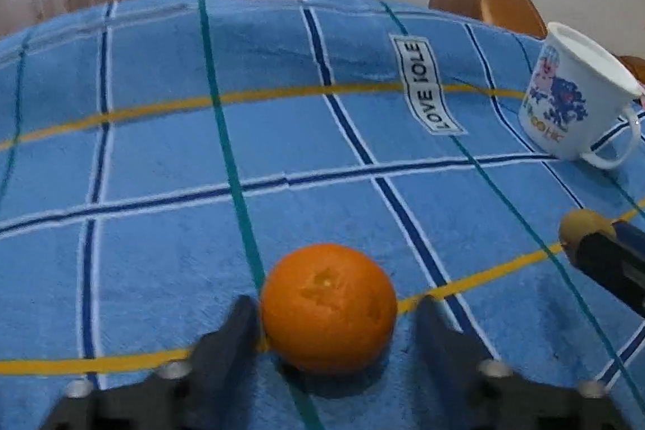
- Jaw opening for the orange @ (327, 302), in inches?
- 1.7 in
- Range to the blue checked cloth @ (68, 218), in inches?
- 5.4 in
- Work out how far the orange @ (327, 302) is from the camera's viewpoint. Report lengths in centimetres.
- 9.9 cm
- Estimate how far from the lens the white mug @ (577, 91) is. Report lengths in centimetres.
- 20.0 cm
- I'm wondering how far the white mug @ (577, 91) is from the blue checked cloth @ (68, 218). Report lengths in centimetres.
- 34.0 cm
